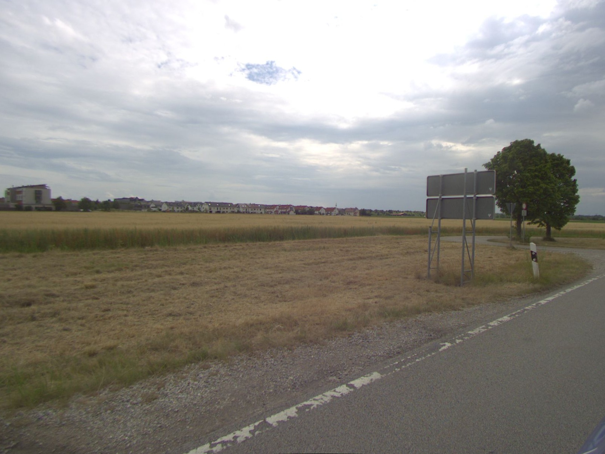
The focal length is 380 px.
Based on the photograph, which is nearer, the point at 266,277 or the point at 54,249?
the point at 266,277

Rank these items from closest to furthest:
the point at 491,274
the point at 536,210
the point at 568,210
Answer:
the point at 491,274
the point at 536,210
the point at 568,210

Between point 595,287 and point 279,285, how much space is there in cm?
736

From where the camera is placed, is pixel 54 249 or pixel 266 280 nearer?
pixel 266 280

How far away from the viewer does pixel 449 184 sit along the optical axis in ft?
34.5

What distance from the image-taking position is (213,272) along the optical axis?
1097 cm

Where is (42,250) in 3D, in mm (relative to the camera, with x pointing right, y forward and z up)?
(-10280, 15414, -879)

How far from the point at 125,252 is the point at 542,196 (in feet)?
103

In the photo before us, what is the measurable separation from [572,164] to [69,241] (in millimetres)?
41194

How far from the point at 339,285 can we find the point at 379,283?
3.58 ft

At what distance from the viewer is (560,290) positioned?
7985 mm

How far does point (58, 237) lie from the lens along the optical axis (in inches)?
648

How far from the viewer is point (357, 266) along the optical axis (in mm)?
12457

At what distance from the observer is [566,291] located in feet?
25.8

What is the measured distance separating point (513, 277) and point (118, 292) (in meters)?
9.34

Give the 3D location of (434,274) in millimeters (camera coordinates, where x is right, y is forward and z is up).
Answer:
(3722, 10425, -1278)

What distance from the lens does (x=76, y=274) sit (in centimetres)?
1028

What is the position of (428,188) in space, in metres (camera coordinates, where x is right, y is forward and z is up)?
(3.79, 11.06, 1.10)

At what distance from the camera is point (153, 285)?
28.6ft

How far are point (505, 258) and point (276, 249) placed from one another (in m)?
9.77

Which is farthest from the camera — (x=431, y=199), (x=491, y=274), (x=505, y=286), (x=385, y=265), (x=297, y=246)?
(x=297, y=246)

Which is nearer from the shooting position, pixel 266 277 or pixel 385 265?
pixel 266 277

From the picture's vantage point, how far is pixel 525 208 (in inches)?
1144
